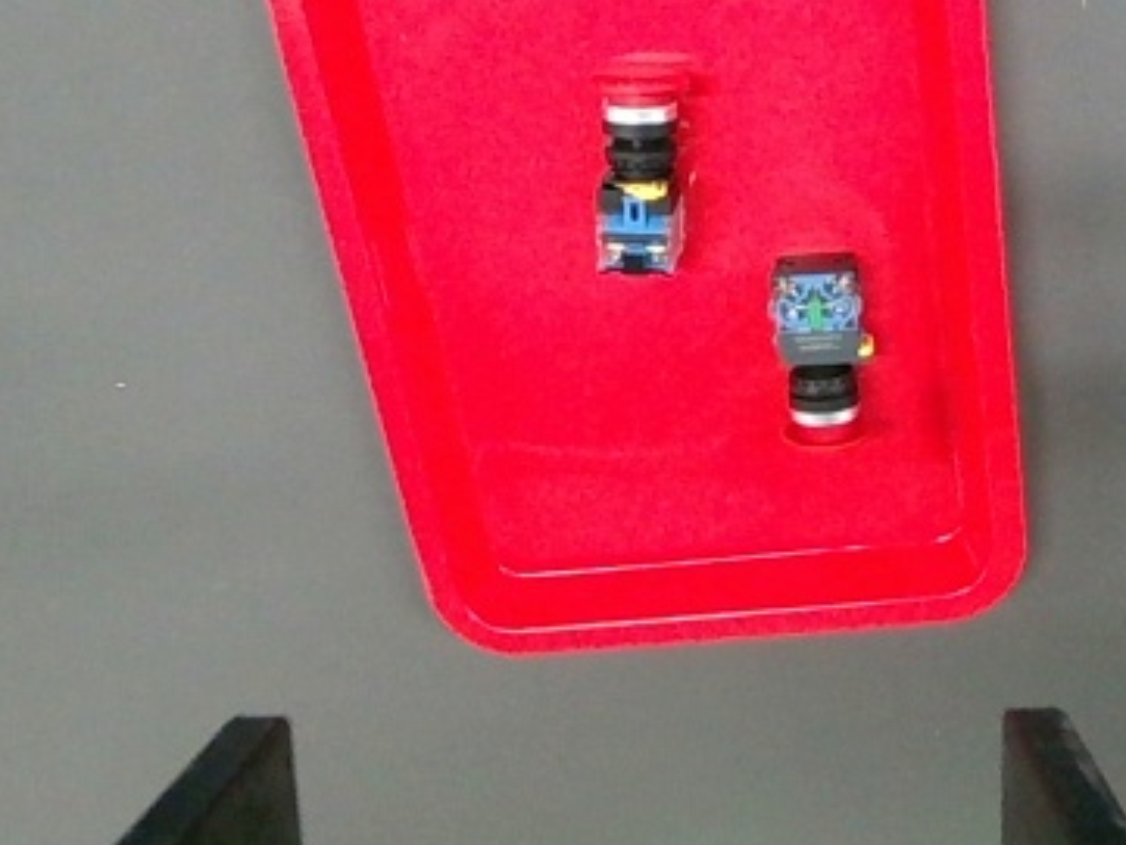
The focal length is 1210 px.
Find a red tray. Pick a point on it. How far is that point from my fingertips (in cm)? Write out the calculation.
Where the fingertips would meet: pixel (654, 791), depth: about 16.4 cm
Red tray: pixel (600, 469), depth: about 54.4 cm
Ahead = object depth - fingertip depth = 54.4 - 16.4 = 38.0 cm
Right of the fingertips: about -4.8 cm
Down from the fingertips: about -0.2 cm
Straight-line distance = sqrt(ahead^2 + right^2 + down^2) = sqrt(38.0^2 + (-4.8)^2 + (-0.2)^2) = 38.3 cm
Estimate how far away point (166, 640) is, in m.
0.599
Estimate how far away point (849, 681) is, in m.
0.570
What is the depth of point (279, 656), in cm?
59.6
